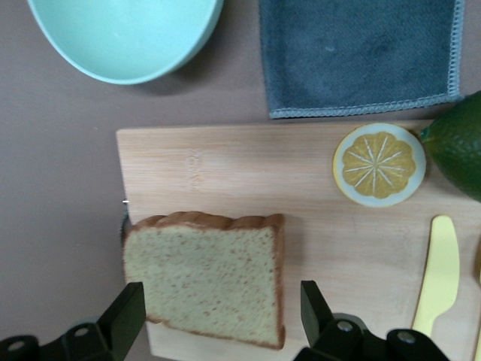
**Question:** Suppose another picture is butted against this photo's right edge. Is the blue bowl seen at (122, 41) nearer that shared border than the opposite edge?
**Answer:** no

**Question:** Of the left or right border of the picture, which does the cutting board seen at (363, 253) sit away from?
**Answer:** left

